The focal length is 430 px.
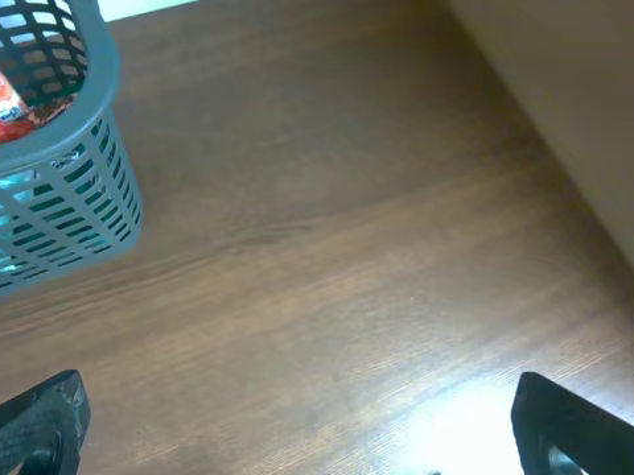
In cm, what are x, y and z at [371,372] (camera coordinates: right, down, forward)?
(6.2, 15.4, 49.1)

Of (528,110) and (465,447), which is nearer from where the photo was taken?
(465,447)

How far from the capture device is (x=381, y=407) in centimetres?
48.0

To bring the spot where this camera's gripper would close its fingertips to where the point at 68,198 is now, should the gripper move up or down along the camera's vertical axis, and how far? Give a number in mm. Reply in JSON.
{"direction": "up", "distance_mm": 65}

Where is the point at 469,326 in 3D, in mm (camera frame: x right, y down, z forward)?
(184, 108, 525)

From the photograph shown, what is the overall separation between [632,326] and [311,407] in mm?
418

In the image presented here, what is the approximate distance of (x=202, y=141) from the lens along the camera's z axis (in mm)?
575

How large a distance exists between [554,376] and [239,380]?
36.9 cm

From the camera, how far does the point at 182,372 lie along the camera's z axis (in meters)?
0.47

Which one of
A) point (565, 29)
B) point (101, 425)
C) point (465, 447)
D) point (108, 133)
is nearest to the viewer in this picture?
point (108, 133)

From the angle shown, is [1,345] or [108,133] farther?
[1,345]

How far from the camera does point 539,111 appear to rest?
635 mm

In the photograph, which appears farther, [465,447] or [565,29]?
[565,29]

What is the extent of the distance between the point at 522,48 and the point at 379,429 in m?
0.56

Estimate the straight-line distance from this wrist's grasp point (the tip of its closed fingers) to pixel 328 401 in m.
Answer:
0.41

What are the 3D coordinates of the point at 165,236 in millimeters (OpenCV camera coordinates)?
(-186, -1, 521)

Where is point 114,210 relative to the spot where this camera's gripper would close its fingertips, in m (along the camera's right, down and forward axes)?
(-0.191, -0.061, 0.309)

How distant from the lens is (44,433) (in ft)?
0.26

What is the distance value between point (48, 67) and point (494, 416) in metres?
0.67

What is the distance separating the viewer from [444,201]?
0.58m

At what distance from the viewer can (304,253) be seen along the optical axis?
53.3 centimetres

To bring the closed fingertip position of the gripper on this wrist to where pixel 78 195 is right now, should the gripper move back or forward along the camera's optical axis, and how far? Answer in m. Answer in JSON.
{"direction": "forward", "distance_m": 0.237}

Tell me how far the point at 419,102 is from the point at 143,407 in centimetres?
54.5

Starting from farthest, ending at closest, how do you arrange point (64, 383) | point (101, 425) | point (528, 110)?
point (528, 110) → point (101, 425) → point (64, 383)

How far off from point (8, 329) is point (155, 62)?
404 millimetres

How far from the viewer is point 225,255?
521 millimetres

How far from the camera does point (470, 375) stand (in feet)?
1.65
